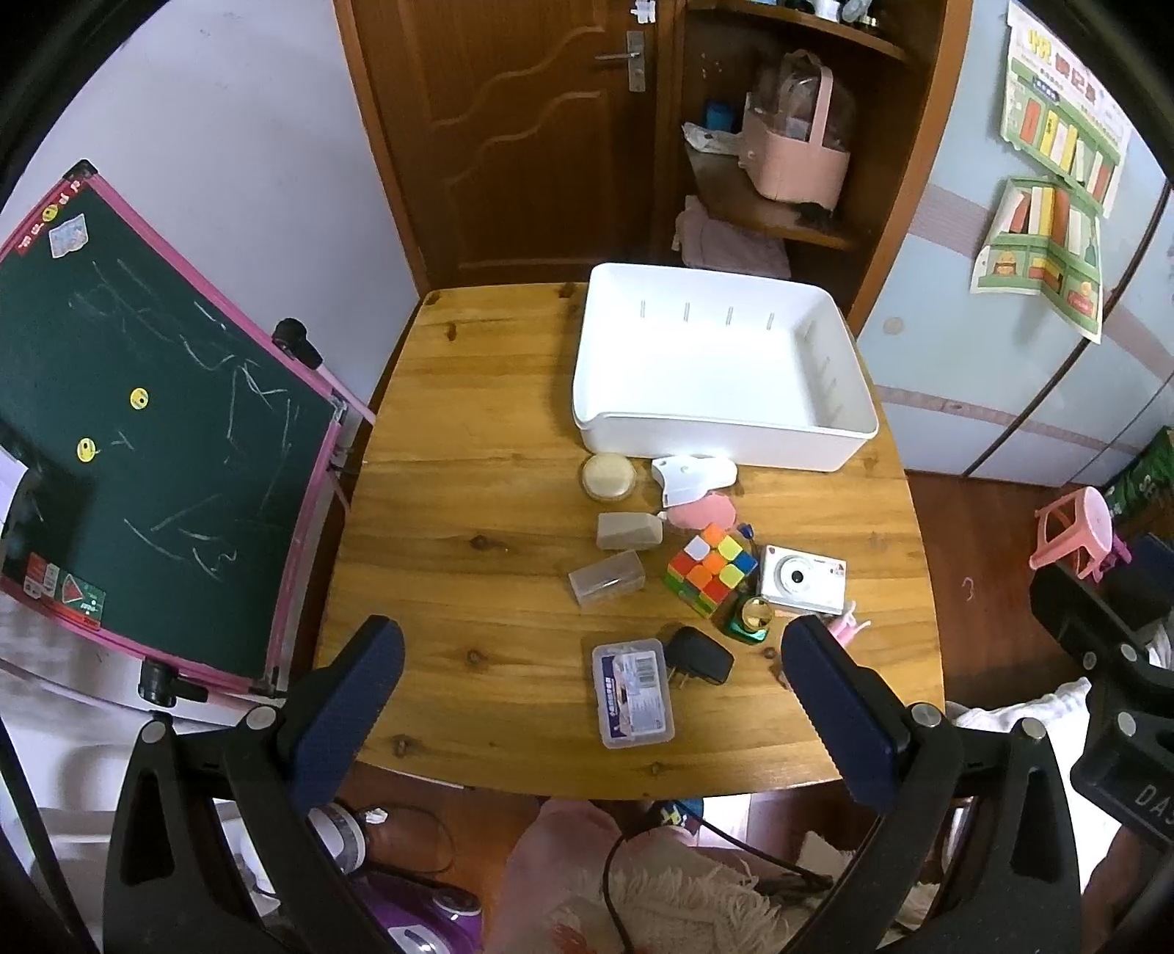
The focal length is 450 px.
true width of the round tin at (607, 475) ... 6 centimeters.
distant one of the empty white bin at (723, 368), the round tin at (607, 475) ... The empty white bin.
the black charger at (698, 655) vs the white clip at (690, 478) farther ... The white clip.
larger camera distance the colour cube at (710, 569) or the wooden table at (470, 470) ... The wooden table.
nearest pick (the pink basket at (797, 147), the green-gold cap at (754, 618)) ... The green-gold cap.
